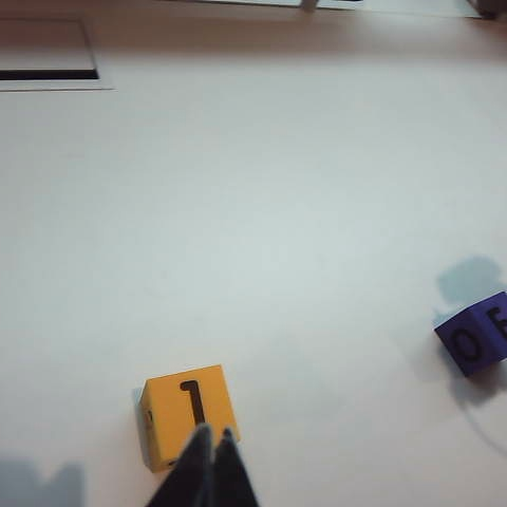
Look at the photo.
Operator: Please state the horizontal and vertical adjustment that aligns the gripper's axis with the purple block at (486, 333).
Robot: 19.9 cm right, 18.1 cm down
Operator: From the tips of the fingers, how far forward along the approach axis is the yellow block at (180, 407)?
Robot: Roughly 15.7 cm
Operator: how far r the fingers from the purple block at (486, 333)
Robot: Roughly 37.9 cm
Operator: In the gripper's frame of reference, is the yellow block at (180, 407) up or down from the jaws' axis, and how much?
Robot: 15.6 cm down
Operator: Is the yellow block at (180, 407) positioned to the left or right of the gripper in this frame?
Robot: Left
